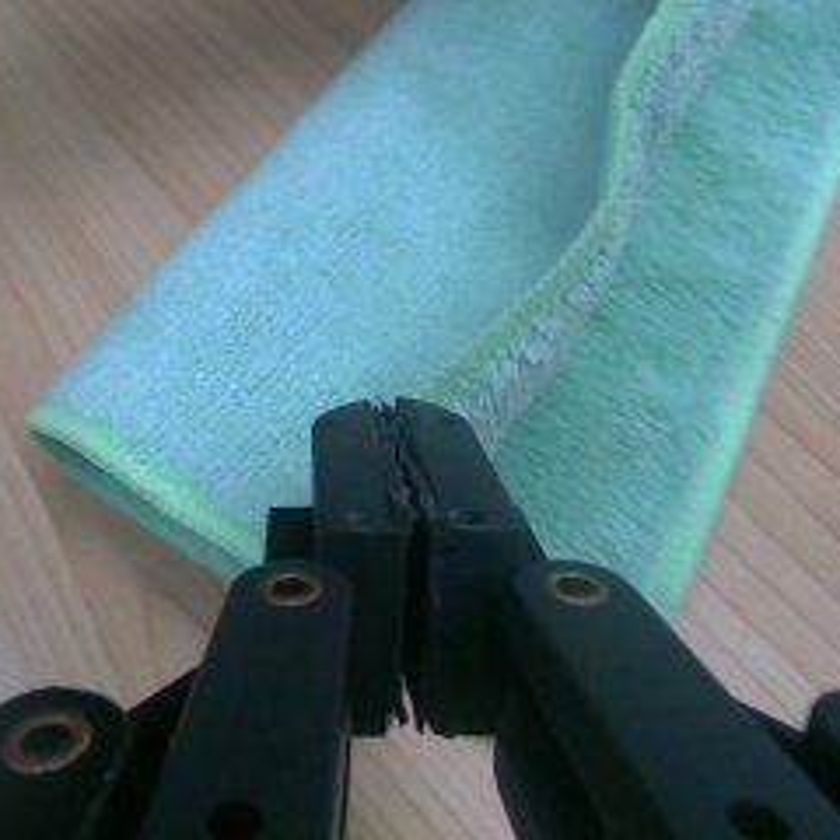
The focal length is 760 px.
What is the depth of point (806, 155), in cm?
20.2
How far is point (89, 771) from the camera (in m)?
0.054
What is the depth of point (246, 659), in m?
0.063
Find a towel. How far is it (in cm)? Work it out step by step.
Position in the image: (512, 243)
Edge pixels: (254, 170), (768, 365)
Apparent span = sqrt((768 - 254)^2 + (365 - 170)^2) = 550 px
Real span: about 13.9 cm
Depth = focal length * real span / apparent span = 760 * 13.9 / 550 = 19.2 cm
